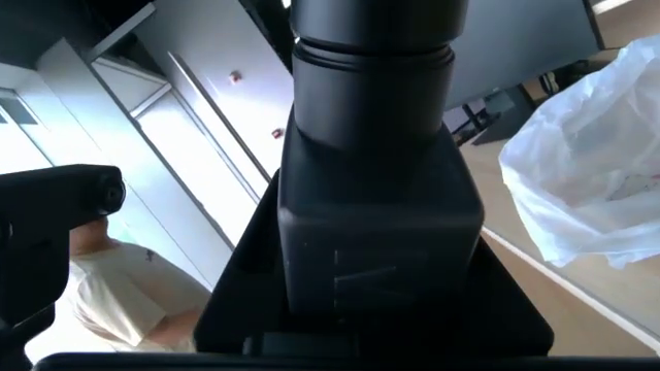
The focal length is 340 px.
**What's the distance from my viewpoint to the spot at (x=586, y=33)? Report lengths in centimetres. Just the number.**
64.4

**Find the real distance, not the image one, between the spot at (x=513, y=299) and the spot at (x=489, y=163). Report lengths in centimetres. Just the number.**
78.6

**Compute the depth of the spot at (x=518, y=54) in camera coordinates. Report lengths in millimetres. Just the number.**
812

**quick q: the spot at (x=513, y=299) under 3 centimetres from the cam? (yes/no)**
no

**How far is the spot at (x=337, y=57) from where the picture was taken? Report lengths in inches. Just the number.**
2.4

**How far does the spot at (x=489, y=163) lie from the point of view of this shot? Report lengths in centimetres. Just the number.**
78.1

